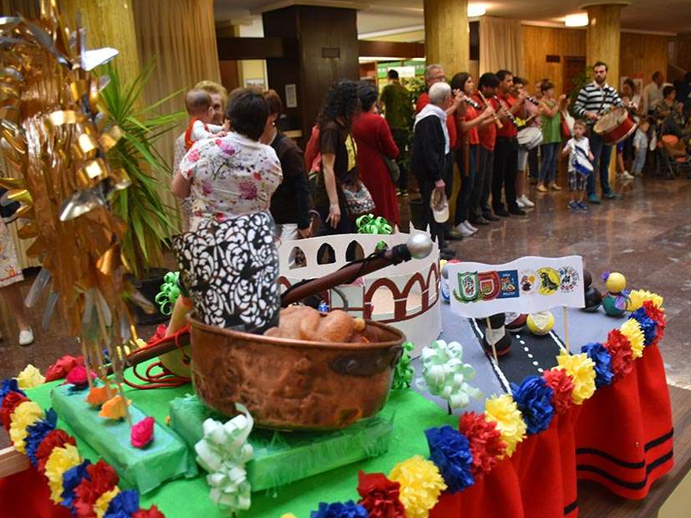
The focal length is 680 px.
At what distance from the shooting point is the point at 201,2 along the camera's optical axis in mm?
6920

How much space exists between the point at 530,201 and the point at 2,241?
233 inches

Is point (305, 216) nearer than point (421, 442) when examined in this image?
No

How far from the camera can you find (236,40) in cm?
788

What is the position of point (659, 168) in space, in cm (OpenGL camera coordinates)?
(481, 138, -1036)

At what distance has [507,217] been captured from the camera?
727 centimetres

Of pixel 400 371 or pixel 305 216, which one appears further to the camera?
pixel 305 216

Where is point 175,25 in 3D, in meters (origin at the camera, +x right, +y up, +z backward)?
(-1.69, 2.33, -6.80)

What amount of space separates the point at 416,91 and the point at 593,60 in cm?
351

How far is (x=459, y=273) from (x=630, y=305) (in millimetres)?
709

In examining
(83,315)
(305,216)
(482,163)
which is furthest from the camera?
(482,163)

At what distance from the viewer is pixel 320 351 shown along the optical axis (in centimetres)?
112

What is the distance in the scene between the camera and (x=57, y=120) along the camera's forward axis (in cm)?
100

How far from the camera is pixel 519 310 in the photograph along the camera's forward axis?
1.71 metres

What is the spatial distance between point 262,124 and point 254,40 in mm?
6733

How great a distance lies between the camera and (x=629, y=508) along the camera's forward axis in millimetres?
1823

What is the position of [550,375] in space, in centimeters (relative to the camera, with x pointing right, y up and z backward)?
(48, -27, -157)

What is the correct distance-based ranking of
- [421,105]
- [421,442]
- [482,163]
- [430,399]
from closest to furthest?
1. [421,442]
2. [430,399]
3. [421,105]
4. [482,163]

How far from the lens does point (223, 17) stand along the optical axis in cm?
956

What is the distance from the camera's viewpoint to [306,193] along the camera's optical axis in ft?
11.2

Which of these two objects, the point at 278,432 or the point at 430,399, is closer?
the point at 278,432

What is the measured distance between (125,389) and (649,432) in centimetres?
141

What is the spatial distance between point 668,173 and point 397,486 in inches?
405
